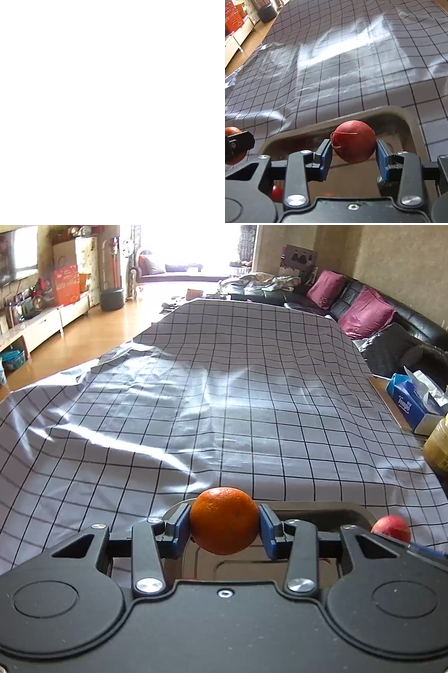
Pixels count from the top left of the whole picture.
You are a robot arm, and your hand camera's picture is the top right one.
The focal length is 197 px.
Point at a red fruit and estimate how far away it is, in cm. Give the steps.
Pixel: (354, 142)
Edge pixels: (337, 127), (371, 155)
Span in pixels = √((371 − 337)² + (155 − 127)²) = 44 px
Physical span ≈ 3.1 cm
Depth = focal length × physical span ÷ span in pixels = 197 × 3.1 ÷ 44 = 13.9 cm
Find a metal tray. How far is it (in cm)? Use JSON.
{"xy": [402, 118], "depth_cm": 25.2}
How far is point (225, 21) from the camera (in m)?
2.663
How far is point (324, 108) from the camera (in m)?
0.332
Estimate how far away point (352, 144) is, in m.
0.127
